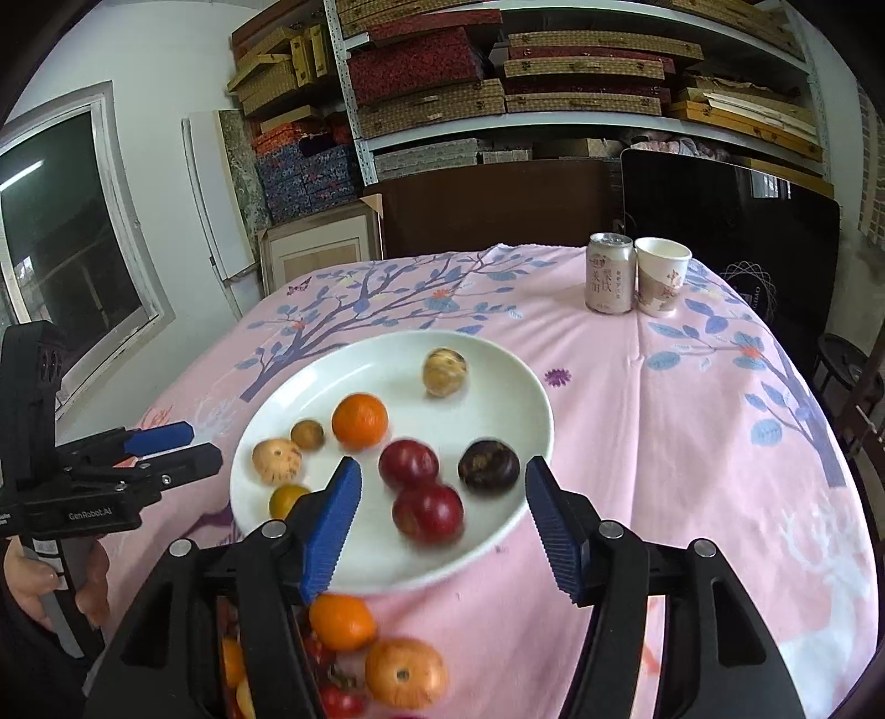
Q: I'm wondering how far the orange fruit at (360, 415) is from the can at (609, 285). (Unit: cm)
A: The distance is about 31.1 centimetres.
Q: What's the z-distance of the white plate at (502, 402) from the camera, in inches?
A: Roughly 10.8 inches.
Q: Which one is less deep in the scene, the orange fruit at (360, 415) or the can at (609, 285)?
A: Looks like the orange fruit.
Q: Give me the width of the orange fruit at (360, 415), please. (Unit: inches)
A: Something like 1.8 inches.
